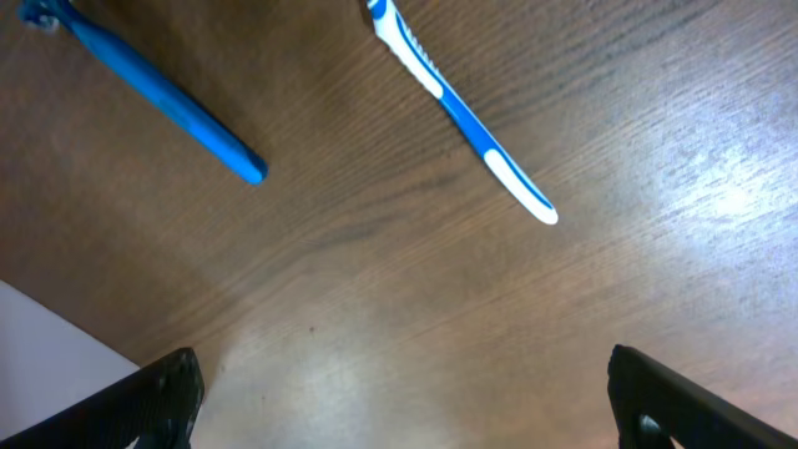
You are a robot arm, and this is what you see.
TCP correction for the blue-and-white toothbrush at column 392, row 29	Left by 0.2 cm, then up by 7.5 cm.
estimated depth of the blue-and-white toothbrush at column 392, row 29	15.3 cm.
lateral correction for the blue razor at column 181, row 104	Left.
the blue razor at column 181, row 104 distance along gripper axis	10.8 cm.
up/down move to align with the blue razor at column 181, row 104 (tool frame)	Up by 4.6 cm.
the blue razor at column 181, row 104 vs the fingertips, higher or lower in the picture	Higher.
